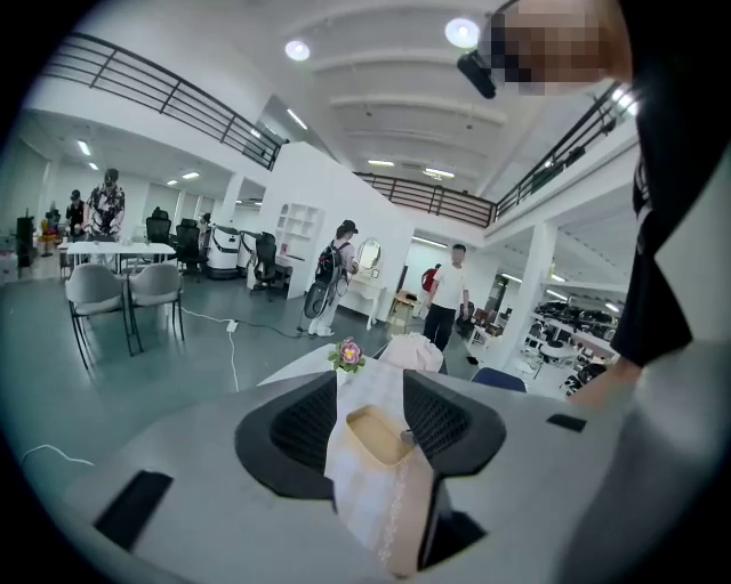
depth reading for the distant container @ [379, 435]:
0.35 m
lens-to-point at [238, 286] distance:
2.89 m
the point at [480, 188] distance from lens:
5.39 m
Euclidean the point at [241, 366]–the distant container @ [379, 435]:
1.43 m
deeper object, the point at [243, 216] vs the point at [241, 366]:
the point at [243, 216]
